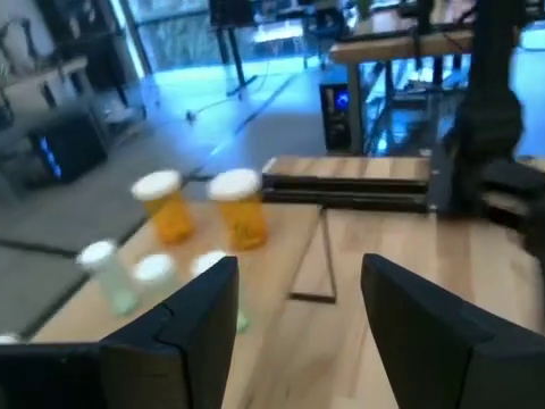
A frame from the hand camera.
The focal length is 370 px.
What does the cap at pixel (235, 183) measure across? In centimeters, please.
4.6
